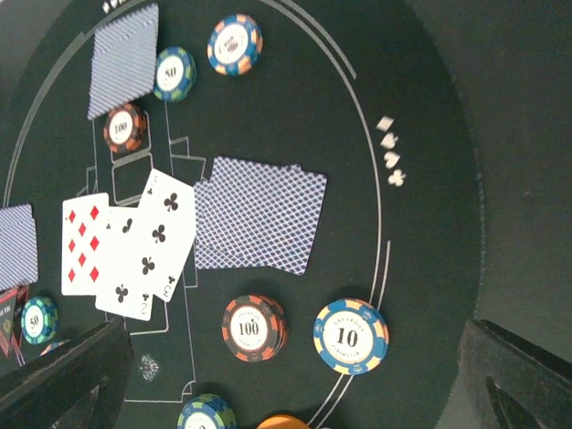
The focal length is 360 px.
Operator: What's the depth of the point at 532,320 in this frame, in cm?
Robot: 16.7 cm, roughly.
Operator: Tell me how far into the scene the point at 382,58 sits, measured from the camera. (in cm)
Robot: 20.9 cm from the camera.
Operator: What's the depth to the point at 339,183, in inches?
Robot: About 8.4 in from the camera.
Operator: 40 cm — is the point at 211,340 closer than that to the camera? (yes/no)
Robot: Yes.
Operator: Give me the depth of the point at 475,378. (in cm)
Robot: I'd estimate 8.7 cm.
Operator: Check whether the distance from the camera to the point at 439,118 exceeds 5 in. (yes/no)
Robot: Yes.
